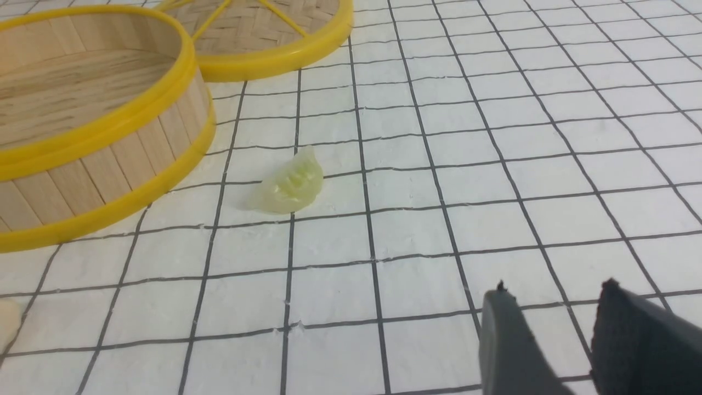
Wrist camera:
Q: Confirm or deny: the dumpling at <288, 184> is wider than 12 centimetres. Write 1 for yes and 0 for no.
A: 0
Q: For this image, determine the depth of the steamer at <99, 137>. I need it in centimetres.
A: about 29.2 centimetres
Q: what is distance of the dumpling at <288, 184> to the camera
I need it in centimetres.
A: about 31.8 centimetres
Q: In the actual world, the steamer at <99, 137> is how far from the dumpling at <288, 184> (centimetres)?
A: about 11.3 centimetres
